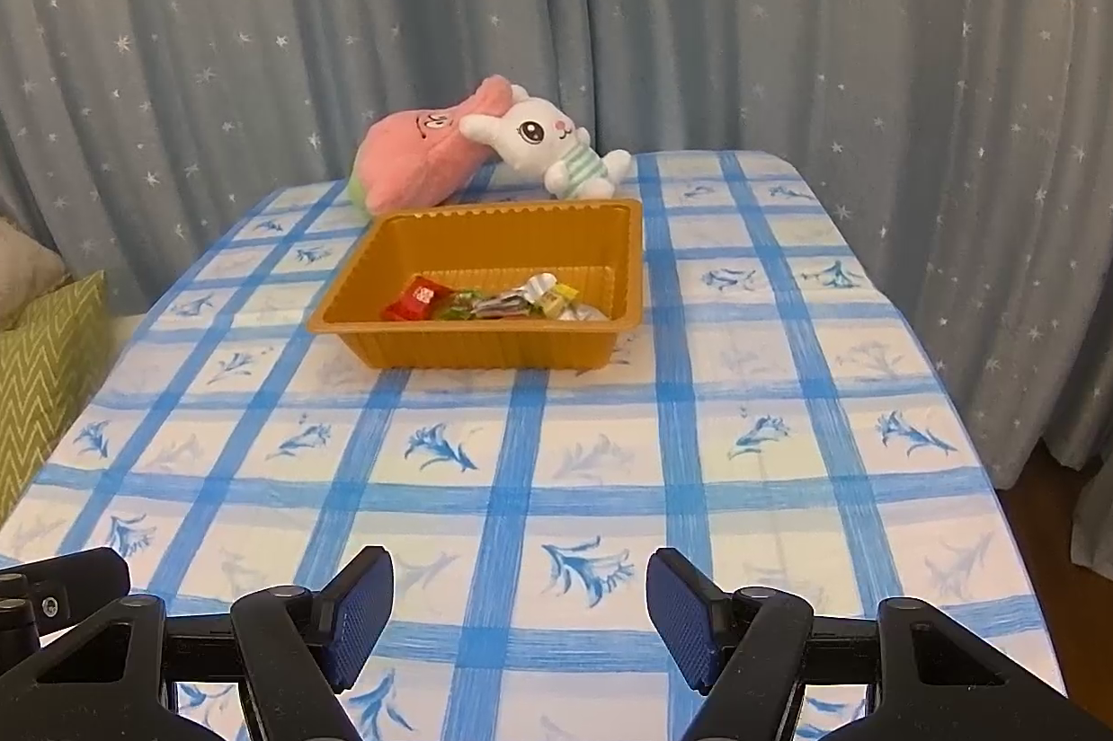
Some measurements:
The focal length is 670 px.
The white rabbit plush near column 548, row 142 lies at a distance from the red packet near column 416, row 299 of about 25.1 centimeters.
Between the pink plush near column 413, row 157 and the blue checked cloth near column 610, row 463, the distance is 47.4 centimeters.
In camera coordinates, the white rabbit plush near column 548, row 142 has a depth of 71.0 centimeters.
Measured from the camera, the red packet near column 416, row 299 is 61.5 centimeters away.
